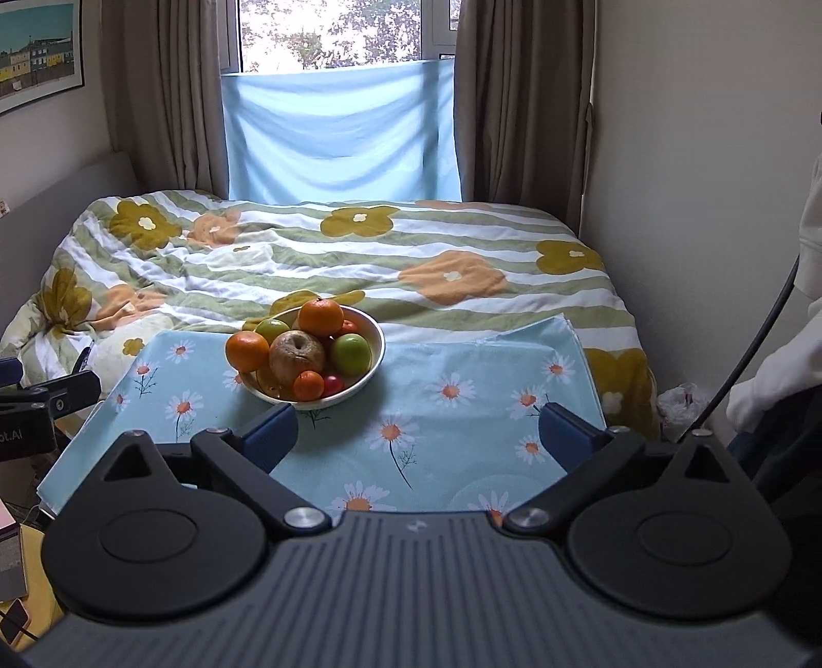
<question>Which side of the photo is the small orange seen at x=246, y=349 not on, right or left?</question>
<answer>right</answer>
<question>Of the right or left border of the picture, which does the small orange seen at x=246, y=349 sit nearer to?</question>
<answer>left</answer>
